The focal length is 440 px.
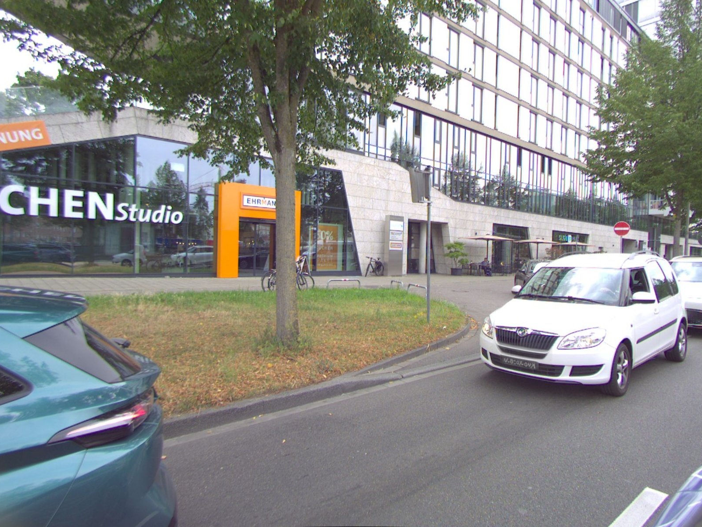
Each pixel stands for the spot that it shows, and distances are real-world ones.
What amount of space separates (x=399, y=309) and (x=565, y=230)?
118 feet

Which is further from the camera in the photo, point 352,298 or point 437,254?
point 437,254

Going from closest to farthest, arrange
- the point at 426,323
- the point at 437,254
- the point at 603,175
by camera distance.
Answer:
the point at 426,323 → the point at 603,175 → the point at 437,254

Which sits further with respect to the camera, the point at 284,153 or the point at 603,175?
the point at 603,175

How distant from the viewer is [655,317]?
553cm

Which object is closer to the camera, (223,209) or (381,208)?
(223,209)

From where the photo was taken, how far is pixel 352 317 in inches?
355

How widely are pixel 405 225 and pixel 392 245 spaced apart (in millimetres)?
1788

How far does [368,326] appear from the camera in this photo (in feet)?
25.8

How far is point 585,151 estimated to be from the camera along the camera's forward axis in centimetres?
2283

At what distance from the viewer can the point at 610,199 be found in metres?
47.6

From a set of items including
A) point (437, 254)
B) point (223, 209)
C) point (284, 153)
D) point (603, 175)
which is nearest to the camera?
point (284, 153)

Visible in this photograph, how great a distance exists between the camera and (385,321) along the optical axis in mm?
8466

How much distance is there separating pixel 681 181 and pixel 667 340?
1507 cm

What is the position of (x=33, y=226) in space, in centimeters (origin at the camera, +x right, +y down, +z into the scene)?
(-1085, -121, 1501)

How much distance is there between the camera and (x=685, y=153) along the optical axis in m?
17.1

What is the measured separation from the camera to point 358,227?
948 inches

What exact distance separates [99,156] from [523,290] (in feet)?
90.7

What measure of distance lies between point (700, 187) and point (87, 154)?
3038cm

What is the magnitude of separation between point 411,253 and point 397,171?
247 inches

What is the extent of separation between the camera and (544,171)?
1473 inches

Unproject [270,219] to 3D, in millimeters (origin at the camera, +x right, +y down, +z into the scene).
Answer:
(-3799, -2004, 20532)

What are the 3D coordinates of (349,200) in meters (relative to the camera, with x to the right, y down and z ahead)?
(-0.11, -3.30, 23.52)
